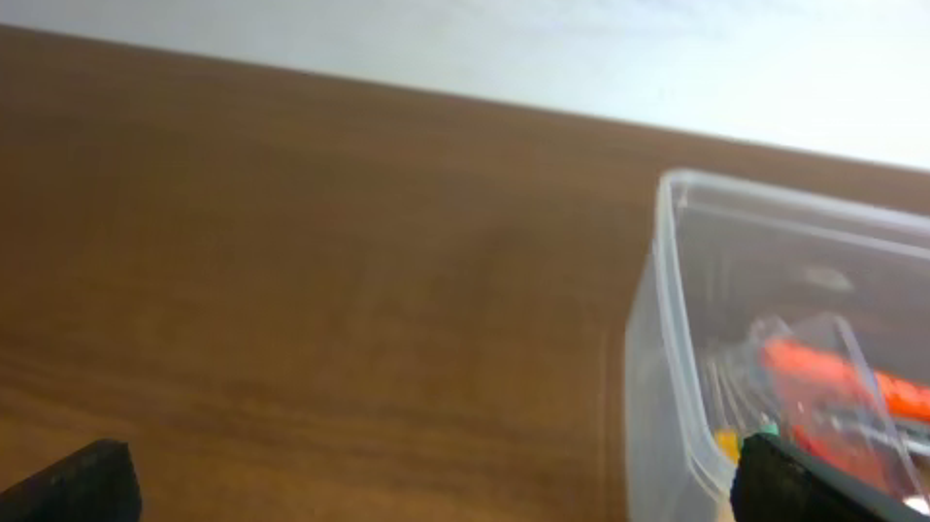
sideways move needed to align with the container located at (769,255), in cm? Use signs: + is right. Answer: 16.6
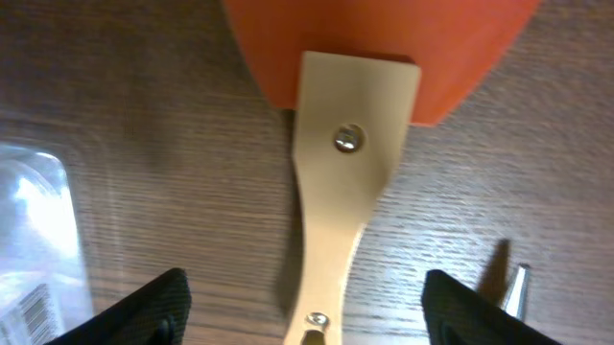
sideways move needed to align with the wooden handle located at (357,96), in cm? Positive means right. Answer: 1.6
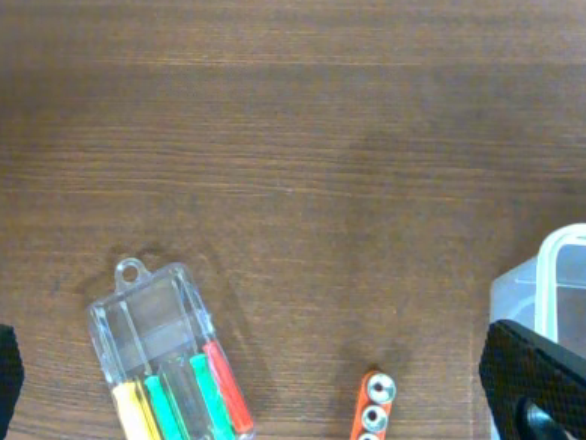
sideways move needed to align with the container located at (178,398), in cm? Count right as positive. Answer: -4.6
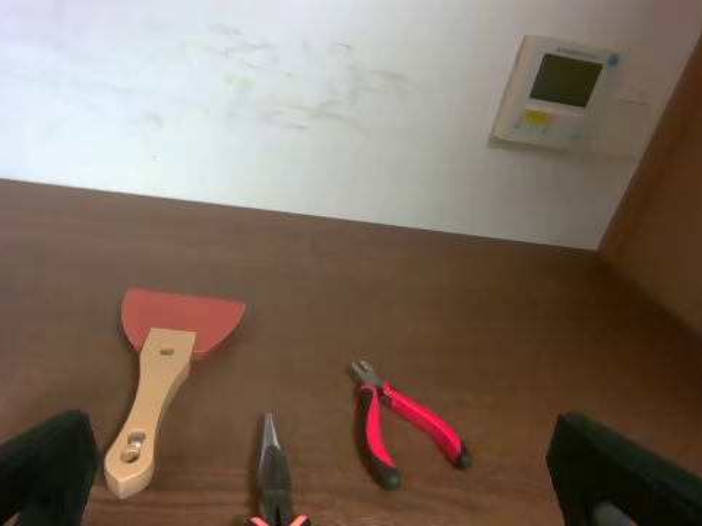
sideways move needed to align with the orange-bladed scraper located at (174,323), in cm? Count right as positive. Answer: -11.7
